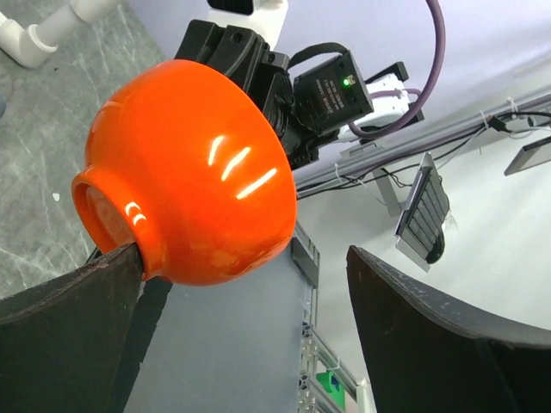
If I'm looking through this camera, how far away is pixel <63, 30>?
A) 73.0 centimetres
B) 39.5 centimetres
B
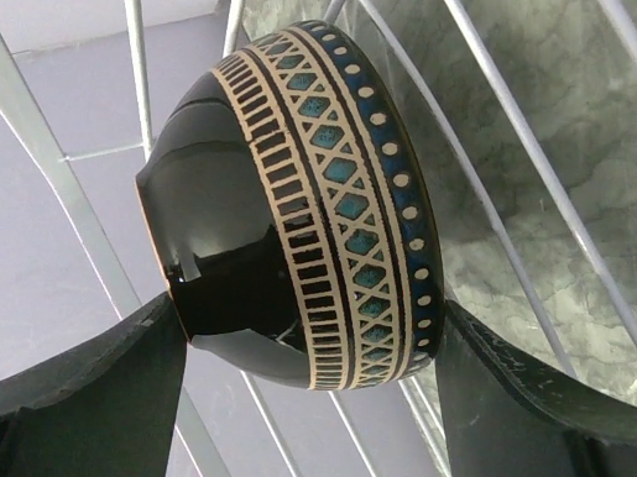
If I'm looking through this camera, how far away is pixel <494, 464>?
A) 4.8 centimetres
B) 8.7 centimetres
B
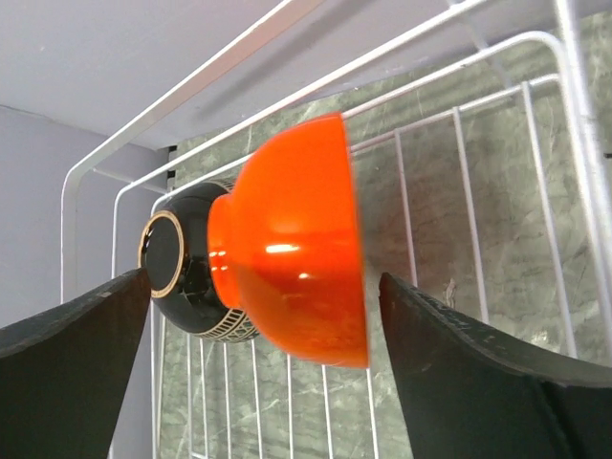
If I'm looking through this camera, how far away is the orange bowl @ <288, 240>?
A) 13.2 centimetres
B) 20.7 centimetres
A
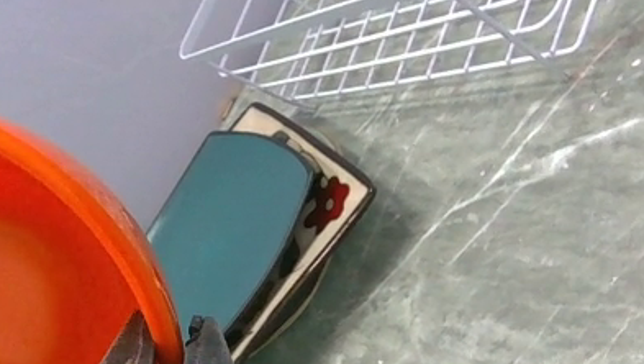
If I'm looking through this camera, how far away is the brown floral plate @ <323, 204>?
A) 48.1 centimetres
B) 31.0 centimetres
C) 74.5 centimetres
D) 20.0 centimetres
A
